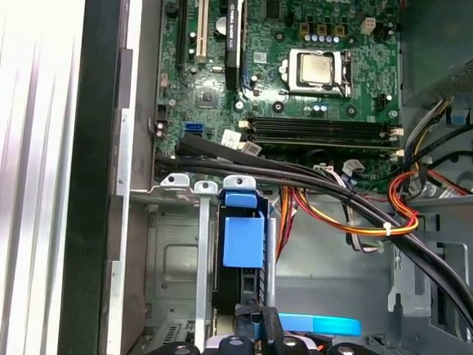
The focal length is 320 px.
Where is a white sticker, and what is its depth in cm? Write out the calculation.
Position in the image: (352, 165)
Edge pixels: (342, 171), (360, 163)
Size in pixels = sqrt((360 - 342)**2 + (171 - 163)**2) = 20 px
True size ~ 1.8 cm
Distance = focal length * true size / size in pixels = 320 * 1.8 / 20 = 28.8 cm
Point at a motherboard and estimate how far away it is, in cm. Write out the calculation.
Position in the image: (288, 74)
Edge pixels: (158, 85), (399, 85)
Size in pixels = 399 - 158 = 241 px
True size ~ 24.6 cm
Distance = focal length * true size / size in pixels = 320 * 24.6 / 241 = 32.7 cm
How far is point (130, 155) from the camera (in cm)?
16.2
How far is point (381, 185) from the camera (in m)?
0.321
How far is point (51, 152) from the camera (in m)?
0.328
